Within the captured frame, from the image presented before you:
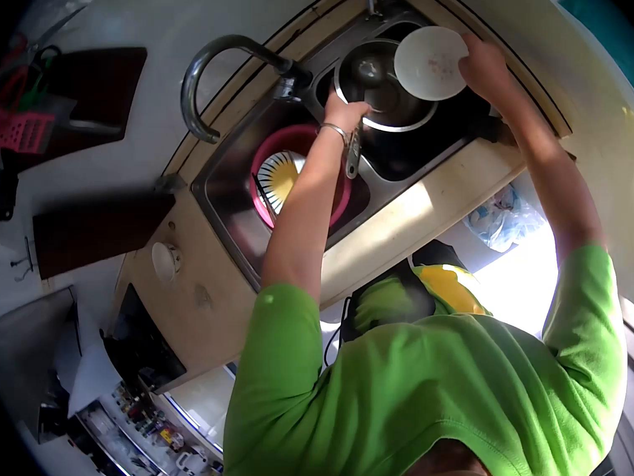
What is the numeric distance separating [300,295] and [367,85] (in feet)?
1.306

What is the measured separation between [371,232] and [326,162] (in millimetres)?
201

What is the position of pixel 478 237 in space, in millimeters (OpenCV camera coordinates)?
(606, 1, 834)

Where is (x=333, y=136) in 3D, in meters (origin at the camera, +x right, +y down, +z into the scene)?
(0.020, -0.141, 0.339)

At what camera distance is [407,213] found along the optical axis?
0.451m

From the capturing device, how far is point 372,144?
2.008ft

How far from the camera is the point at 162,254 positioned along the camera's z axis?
0.647 metres

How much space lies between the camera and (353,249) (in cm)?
49.8

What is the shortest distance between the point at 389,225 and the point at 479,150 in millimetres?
223

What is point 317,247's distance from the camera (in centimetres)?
31.2

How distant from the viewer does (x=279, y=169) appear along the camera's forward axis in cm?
71.5

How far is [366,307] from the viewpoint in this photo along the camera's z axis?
1.506ft

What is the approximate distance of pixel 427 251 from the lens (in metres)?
0.908

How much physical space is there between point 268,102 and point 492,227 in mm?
854

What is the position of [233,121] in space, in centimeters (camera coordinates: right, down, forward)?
(-20.7, -27.2, 54.5)

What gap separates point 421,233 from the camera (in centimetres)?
44.7
